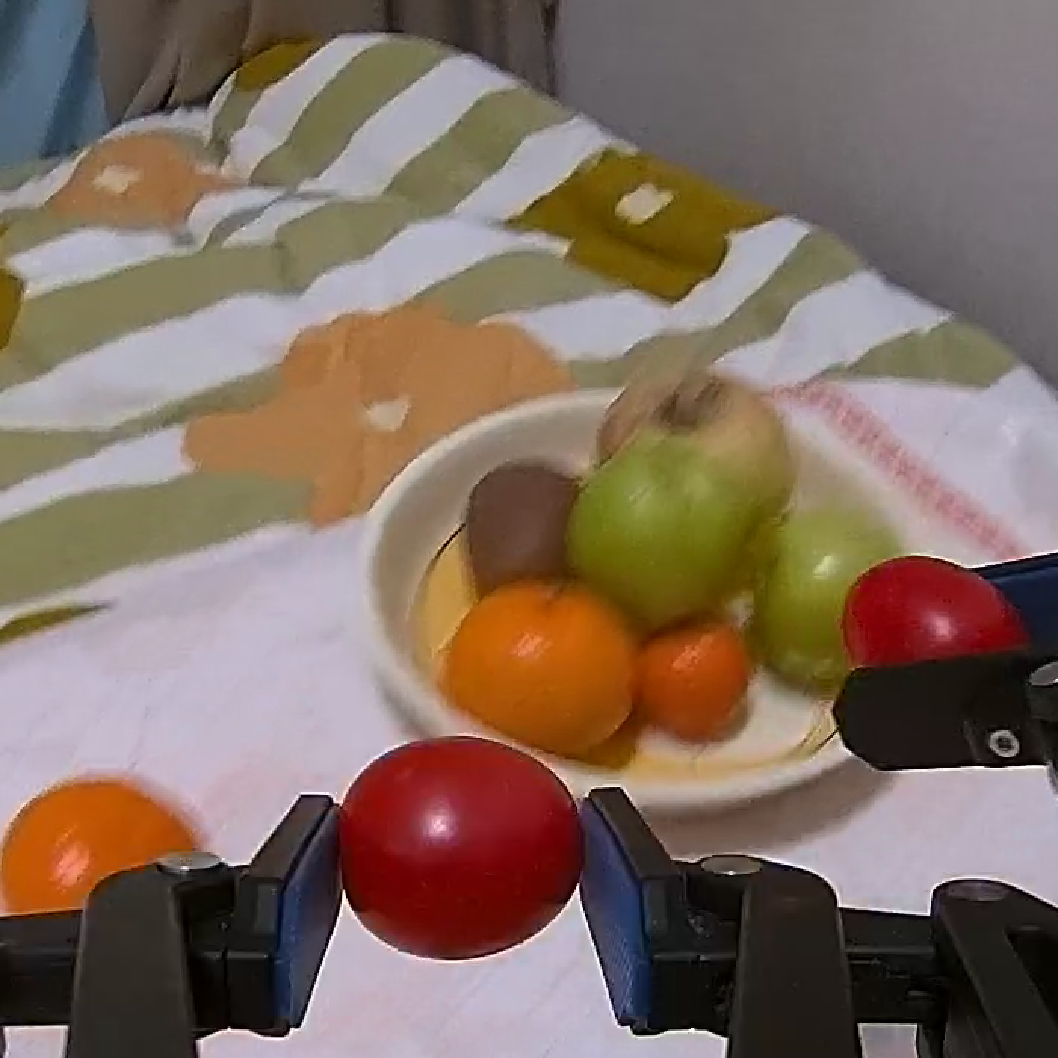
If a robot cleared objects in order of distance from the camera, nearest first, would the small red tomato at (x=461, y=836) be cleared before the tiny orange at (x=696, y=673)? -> yes
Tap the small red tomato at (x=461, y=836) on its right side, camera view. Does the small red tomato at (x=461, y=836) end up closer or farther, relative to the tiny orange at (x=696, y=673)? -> farther
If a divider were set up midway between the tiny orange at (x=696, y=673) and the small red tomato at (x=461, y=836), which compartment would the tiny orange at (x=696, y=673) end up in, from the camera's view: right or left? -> right
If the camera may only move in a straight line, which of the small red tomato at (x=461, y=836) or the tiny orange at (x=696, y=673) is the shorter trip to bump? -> the small red tomato
